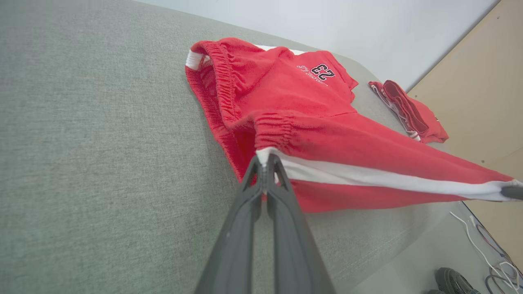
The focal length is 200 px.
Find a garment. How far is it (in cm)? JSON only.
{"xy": [420, 123], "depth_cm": 38.5}
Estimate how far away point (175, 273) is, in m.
0.13
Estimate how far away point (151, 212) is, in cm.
13.9
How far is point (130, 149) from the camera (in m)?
0.15
